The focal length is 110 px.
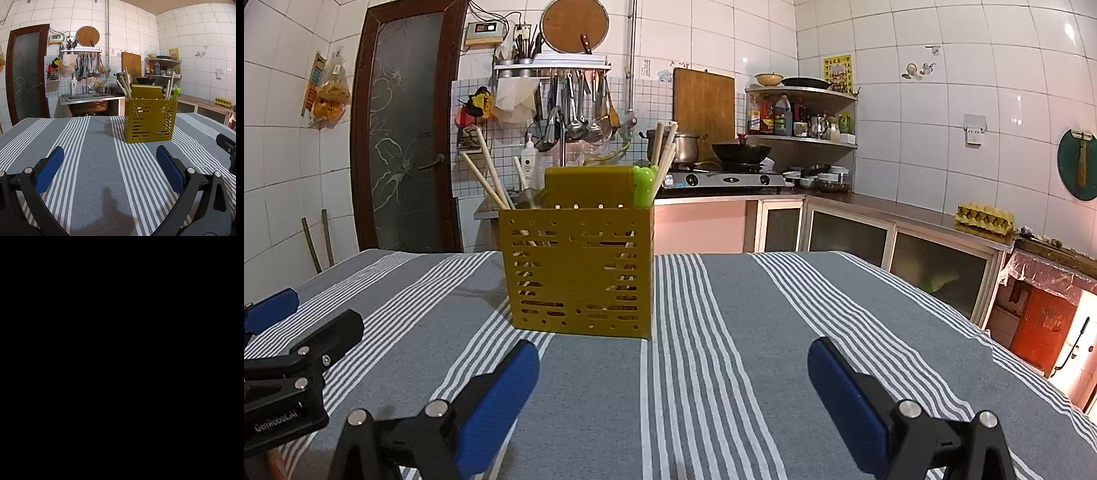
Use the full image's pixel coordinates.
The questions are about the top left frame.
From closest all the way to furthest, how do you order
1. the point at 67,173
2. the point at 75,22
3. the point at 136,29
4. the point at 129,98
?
the point at 67,173
the point at 129,98
the point at 75,22
the point at 136,29

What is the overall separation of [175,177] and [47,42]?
177.9cm

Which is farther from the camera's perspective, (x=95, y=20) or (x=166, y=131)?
(x=95, y=20)

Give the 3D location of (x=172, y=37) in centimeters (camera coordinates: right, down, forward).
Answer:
(121.3, -170.6, 173.3)

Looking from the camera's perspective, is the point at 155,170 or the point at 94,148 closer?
the point at 155,170

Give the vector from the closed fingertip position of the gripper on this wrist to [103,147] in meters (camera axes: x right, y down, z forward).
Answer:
(-0.028, 0.048, 0.166)

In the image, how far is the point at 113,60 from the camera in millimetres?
1654

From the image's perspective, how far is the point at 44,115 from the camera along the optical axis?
135.6 centimetres

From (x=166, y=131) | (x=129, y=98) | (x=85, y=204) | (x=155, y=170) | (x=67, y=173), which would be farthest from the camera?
(x=166, y=131)

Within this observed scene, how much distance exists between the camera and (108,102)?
1.383 meters

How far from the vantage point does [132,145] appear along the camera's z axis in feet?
1.031

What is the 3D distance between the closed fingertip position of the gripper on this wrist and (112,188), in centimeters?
10.2

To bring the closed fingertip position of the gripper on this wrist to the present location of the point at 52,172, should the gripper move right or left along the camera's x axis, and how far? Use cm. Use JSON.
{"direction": "left", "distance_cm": 4.7}

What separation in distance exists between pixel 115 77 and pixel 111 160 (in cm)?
165.2

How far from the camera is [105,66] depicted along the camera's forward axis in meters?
1.632

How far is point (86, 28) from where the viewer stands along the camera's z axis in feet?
4.107

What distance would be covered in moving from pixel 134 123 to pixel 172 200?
22.3cm

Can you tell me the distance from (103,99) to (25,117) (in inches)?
47.45

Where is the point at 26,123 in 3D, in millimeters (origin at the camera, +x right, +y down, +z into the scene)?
(-433, 28, 401)

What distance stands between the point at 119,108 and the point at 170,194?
116.7 cm

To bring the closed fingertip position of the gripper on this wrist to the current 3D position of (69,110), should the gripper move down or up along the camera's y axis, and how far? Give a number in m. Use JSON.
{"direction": "up", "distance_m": 0.107}

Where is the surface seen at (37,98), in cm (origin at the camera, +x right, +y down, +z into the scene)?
(-111.0, -27.1, 124.7)

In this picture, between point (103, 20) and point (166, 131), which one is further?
point (103, 20)

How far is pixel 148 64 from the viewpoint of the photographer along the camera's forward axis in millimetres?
1996

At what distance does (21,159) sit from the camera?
7.56 inches

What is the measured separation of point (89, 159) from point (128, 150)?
0.347 feet

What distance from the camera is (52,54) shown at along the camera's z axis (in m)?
1.157
